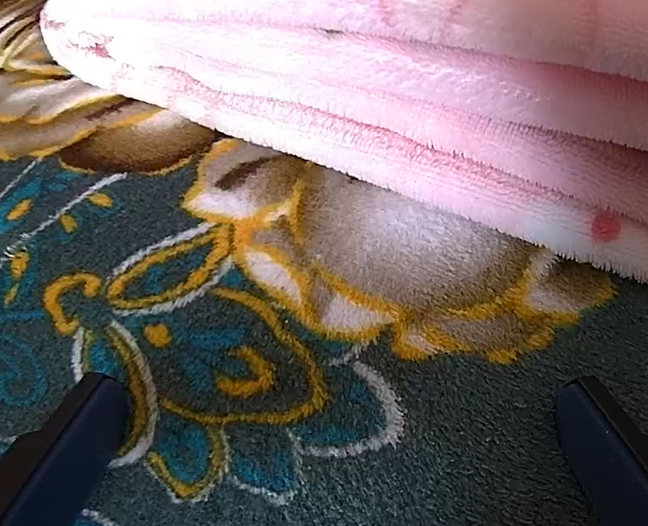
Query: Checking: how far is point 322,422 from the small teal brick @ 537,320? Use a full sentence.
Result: I can't find the small teal brick in this picture.
Query: Where in the image do you see a teal floral bedspread, and how far from the camera (in cm)?
Result: 241,476, 9.6 centimetres
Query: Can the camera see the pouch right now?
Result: Nope.
